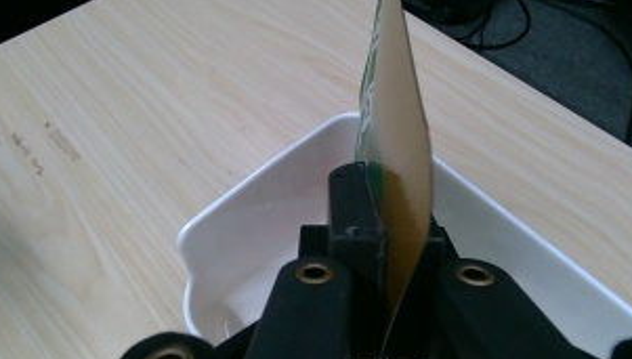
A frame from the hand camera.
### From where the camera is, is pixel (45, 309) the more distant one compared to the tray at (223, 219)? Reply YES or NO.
YES

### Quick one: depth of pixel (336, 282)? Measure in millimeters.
70 millimeters

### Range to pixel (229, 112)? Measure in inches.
14.5 inches

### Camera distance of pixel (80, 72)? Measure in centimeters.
39.2 centimeters

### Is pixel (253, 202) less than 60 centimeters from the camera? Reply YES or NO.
YES

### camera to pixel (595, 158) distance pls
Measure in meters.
0.343 meters

